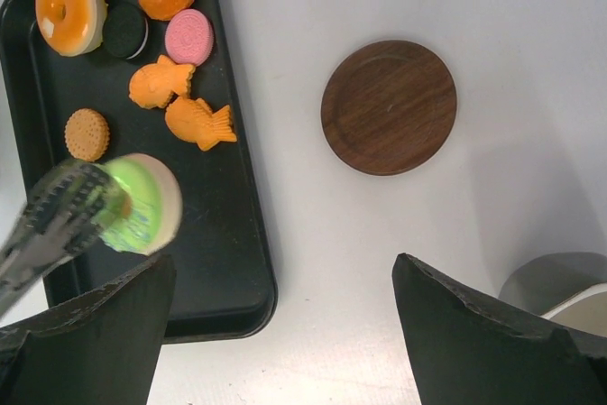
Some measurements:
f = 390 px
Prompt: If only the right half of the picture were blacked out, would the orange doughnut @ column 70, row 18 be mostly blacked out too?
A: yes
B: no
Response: B

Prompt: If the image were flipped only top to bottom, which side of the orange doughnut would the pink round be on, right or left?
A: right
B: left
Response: A

